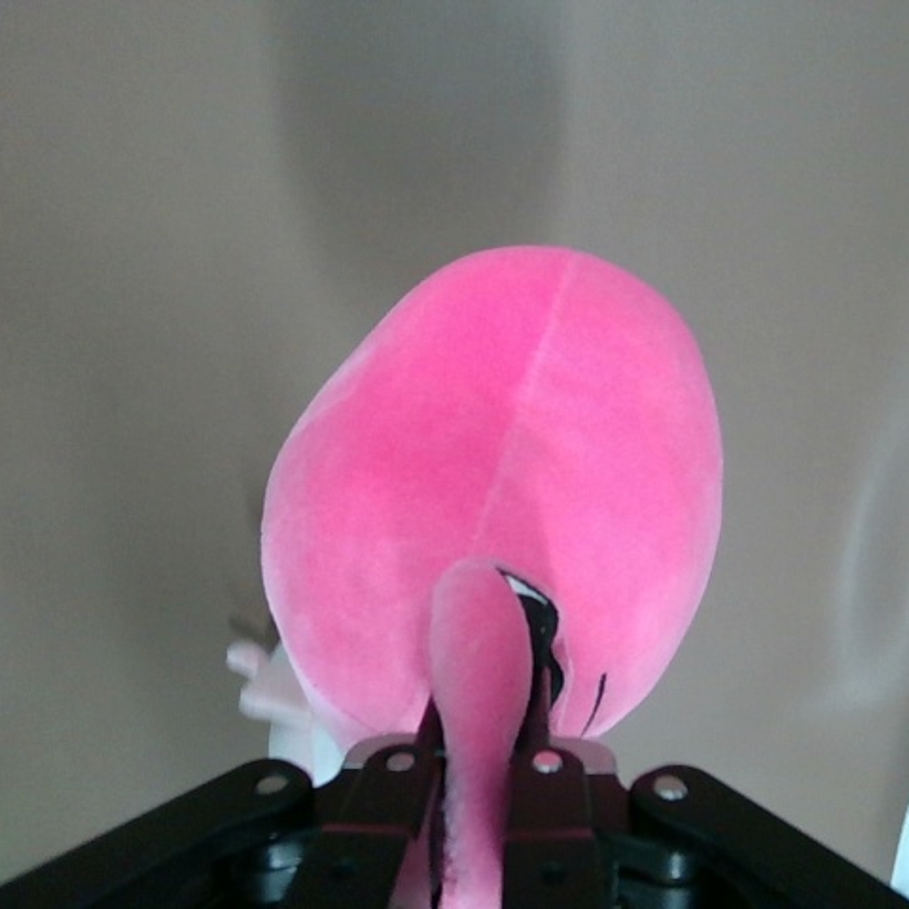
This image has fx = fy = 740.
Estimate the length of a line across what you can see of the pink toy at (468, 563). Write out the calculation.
Actual span ≈ 13.6 cm
Edge pixels: (339, 744), (660, 295)
Span in the image = √((660 - 339)² + (744 - 295)²) = 552 px
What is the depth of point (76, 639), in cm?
55.9
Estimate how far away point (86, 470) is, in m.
0.504
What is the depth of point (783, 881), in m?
0.090
